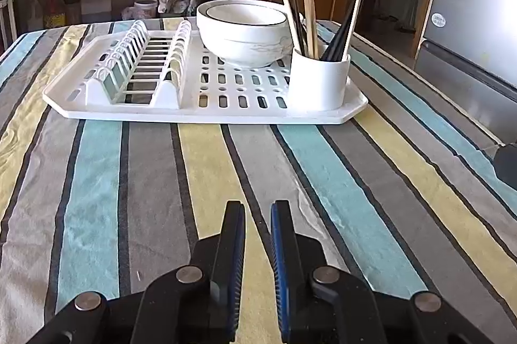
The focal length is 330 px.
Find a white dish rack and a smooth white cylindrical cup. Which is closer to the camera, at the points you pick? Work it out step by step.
White dish rack: pixel (141, 75), depth ~ 42.1 cm
Smooth white cylindrical cup: pixel (317, 85), depth ~ 36.1 cm
Comparison: 36.1 < 42.1
Closer to the camera: smooth white cylindrical cup
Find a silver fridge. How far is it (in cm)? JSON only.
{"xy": [490, 77], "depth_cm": 87.3}
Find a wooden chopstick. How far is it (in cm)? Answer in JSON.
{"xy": [293, 29], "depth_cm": 37.8}
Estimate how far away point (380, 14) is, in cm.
347.6
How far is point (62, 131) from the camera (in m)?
0.306
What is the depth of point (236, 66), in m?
0.473
